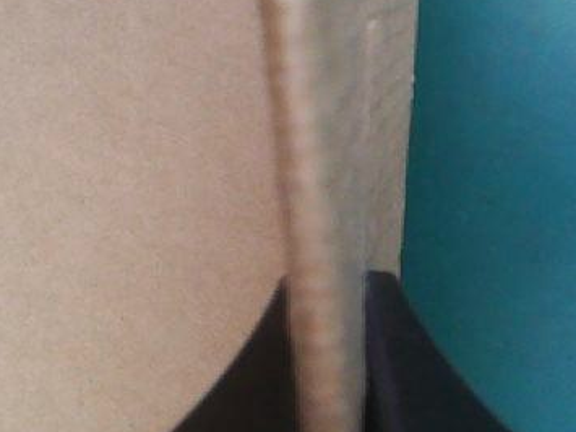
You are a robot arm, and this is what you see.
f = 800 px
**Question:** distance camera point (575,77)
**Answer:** 18.1 centimetres

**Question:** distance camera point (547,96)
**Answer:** 18.5 centimetres

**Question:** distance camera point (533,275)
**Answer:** 19.7 centimetres

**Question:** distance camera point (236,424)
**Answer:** 8.2 centimetres

